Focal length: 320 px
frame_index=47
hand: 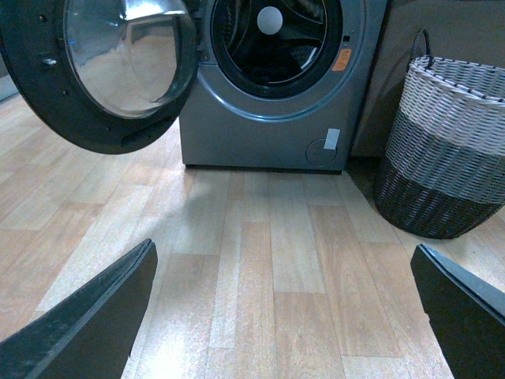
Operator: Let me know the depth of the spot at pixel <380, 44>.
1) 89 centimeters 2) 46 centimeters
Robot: 1
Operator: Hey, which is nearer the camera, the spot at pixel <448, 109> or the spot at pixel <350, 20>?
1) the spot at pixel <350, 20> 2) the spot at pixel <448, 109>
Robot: 2
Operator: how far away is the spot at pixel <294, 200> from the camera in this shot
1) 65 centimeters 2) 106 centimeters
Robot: 2
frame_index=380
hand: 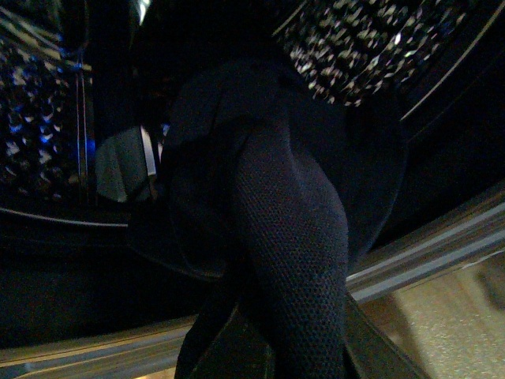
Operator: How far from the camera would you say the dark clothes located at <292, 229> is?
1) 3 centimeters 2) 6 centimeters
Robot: 2
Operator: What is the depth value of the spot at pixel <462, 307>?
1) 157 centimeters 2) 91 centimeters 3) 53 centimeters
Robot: 3
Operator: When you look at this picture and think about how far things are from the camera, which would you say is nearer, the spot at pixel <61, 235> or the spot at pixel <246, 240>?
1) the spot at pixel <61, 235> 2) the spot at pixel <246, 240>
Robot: 2
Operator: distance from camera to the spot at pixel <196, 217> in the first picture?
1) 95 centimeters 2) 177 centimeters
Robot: 1
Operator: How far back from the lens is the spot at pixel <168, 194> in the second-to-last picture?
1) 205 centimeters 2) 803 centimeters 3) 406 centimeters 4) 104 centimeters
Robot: 4
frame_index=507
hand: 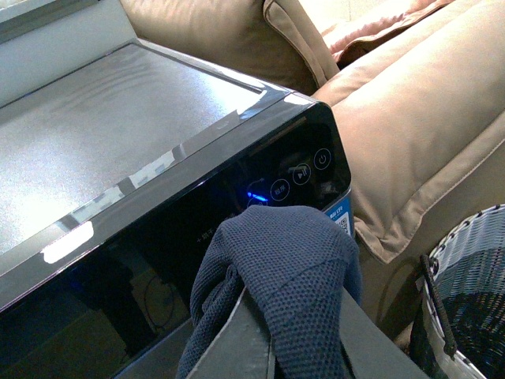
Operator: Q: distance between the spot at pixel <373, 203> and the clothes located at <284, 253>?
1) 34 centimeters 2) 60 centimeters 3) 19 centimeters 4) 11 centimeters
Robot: 1
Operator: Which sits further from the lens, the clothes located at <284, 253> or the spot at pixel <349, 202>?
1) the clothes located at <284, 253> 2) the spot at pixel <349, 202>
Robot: 2
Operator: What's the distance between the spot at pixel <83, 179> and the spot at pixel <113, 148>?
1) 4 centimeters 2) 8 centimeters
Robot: 1
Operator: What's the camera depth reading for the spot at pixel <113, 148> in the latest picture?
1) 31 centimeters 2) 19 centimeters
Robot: 1
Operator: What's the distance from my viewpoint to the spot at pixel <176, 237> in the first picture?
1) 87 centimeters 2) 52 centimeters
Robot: 1
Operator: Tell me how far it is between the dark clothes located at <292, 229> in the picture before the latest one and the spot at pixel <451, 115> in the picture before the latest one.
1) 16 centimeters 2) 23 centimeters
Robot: 2
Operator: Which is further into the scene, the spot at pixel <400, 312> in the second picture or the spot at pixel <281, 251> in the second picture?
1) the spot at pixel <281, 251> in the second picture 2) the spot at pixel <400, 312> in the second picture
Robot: 2
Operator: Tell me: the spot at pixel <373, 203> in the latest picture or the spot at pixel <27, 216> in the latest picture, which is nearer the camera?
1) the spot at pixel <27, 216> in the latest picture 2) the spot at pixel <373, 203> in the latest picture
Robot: 1
